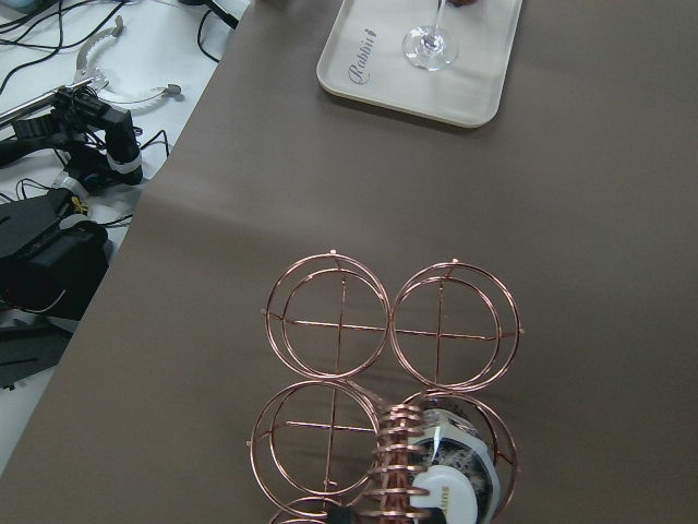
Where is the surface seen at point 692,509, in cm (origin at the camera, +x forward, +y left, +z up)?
(44.9, -30.6, -21.8)

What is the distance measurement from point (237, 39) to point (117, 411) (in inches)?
17.95

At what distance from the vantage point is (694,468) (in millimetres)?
461

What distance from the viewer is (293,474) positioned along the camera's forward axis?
0.458 m

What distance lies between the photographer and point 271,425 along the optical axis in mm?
473

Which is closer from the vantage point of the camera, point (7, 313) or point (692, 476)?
point (692, 476)

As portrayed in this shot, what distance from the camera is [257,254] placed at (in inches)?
21.02

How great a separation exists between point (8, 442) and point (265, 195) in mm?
392

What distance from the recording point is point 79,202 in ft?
2.121

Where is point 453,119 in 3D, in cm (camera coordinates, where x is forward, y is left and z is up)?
(59.3, -12.1, 17.0)

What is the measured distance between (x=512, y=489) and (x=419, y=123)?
1.300ft

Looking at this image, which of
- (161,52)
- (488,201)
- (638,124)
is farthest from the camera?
(161,52)

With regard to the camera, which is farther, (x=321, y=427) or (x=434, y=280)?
(x=434, y=280)

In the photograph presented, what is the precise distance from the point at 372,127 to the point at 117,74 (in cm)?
41.0

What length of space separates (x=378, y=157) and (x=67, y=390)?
1.309 feet

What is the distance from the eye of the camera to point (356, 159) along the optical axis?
0.576m

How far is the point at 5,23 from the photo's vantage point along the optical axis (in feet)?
2.528

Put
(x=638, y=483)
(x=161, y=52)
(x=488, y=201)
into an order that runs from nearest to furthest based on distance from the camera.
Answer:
1. (x=638, y=483)
2. (x=488, y=201)
3. (x=161, y=52)

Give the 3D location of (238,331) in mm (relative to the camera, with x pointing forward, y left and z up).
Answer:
(505, 111, -66)

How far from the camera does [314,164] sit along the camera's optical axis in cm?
57.4

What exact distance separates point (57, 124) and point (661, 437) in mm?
748

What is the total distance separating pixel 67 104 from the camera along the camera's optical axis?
59.1 centimetres

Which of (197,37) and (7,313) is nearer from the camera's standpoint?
(7,313)
